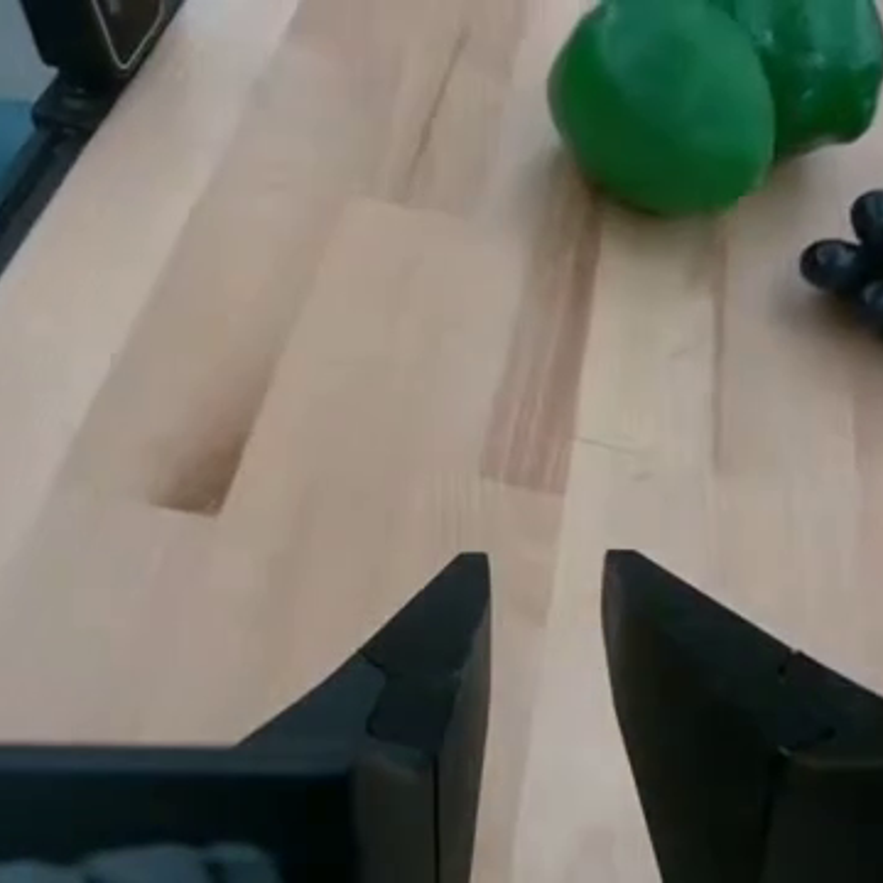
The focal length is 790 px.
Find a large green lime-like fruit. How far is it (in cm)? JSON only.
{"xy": [663, 106], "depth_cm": 25.2}
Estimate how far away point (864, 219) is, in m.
0.263
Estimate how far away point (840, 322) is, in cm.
28.4
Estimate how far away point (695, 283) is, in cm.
28.3
